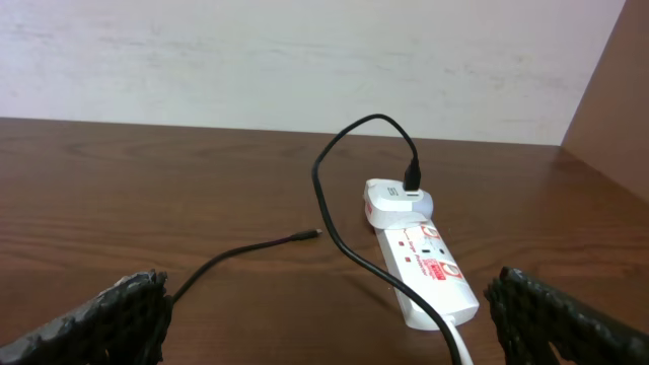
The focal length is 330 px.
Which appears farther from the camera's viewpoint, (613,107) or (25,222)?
(613,107)

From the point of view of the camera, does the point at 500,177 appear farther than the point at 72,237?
Yes

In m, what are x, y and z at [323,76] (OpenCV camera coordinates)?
(0.004, -0.181, 0.569)

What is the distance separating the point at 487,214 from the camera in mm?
433

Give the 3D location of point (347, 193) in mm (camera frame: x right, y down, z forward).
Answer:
(35, 16, 449)

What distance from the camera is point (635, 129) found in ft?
1.707

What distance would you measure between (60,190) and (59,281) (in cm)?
16.7

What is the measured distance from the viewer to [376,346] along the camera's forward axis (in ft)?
0.858

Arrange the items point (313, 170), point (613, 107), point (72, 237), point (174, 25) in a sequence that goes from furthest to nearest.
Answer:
point (613, 107)
point (174, 25)
point (313, 170)
point (72, 237)

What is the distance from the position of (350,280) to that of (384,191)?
0.336 ft

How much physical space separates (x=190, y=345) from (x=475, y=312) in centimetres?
23.2

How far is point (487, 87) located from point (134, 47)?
610 millimetres

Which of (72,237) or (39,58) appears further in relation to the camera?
(39,58)

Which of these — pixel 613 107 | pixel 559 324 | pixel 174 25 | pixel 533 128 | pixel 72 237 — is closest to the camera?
pixel 559 324

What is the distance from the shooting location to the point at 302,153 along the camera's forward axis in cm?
54.2

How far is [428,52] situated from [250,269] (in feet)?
1.518

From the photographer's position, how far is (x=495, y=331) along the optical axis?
0.916 feet

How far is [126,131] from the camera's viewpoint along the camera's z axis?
1.848 ft

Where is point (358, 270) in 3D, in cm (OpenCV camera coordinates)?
(3.7, 8.9, 33.0)

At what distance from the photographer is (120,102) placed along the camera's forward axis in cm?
56.8

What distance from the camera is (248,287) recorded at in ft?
0.990

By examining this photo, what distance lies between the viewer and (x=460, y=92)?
600 millimetres

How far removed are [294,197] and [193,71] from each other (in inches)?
11.66
